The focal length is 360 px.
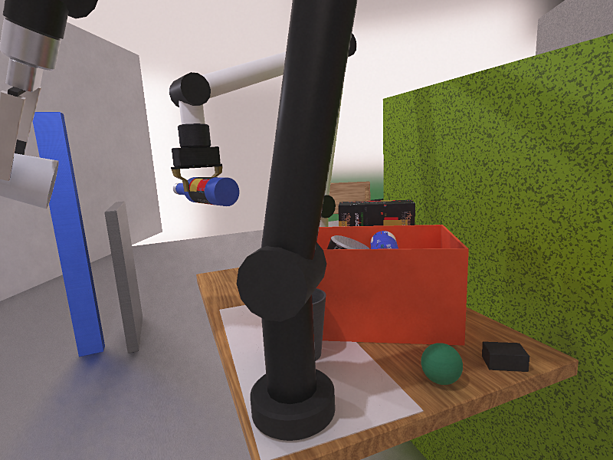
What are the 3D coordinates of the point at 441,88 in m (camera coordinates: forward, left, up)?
(0.972, -0.363, 0.379)

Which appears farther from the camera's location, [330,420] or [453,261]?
[453,261]

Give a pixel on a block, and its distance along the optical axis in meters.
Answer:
(505, 356), 0.540 meters

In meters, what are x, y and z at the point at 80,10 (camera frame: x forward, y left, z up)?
(0.488, 0.305, 0.296)

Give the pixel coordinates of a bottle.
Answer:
(210, 190)

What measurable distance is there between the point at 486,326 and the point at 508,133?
43.0 centimetres

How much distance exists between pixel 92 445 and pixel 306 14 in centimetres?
166.9

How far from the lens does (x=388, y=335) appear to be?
635mm

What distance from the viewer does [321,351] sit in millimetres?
610

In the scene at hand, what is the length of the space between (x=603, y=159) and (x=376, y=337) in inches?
20.00

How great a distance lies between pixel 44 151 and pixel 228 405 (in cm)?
152.0

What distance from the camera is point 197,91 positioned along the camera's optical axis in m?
0.768

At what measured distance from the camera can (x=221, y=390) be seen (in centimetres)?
166.8

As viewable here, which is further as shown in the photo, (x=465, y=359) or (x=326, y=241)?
(x=326, y=241)

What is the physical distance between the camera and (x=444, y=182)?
3.295 ft

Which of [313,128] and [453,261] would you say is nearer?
[313,128]

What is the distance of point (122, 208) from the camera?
213.5cm

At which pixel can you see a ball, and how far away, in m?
(441, 363), 0.498 m

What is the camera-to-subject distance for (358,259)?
0.615 m

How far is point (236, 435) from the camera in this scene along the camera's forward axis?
1395 mm
